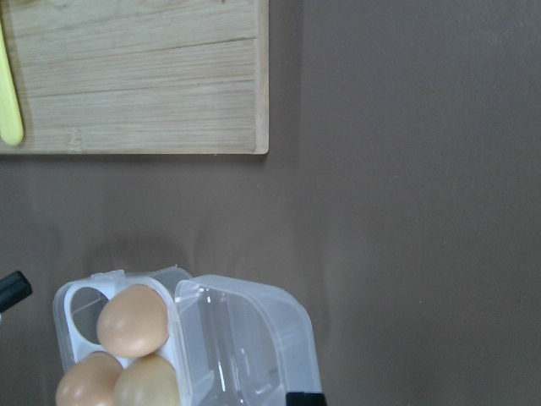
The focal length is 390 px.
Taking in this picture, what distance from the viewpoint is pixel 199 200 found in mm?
266

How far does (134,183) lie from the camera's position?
0.29 meters

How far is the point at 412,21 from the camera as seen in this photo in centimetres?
20.4

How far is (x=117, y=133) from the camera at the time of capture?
26.5 cm

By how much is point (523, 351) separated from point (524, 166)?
0.311 ft

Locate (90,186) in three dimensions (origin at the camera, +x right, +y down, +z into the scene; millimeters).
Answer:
(-141, -12, 303)

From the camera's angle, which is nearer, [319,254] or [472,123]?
[472,123]

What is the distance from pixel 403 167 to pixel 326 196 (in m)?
0.05

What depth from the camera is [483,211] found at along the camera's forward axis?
20.1 cm

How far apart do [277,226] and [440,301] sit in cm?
10.2

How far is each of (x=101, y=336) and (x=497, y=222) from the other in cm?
23.5

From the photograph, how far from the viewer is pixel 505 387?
20.5 cm

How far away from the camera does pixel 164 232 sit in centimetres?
28.1

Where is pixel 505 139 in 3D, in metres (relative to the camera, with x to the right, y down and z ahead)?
(0.116, -0.031, 0.194)

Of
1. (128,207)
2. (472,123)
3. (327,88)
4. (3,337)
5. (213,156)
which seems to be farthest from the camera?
(3,337)

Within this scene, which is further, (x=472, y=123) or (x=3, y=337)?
(x=3, y=337)

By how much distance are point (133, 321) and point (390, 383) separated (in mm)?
157

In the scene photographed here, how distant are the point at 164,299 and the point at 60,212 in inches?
5.49

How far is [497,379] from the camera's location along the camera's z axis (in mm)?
206

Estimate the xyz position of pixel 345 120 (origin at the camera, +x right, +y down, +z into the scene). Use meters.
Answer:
(0.042, -0.046, 0.222)

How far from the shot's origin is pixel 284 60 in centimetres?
23.1

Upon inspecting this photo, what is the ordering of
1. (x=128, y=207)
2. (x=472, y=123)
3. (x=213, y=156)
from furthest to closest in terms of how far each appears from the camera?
(x=128, y=207) > (x=213, y=156) > (x=472, y=123)
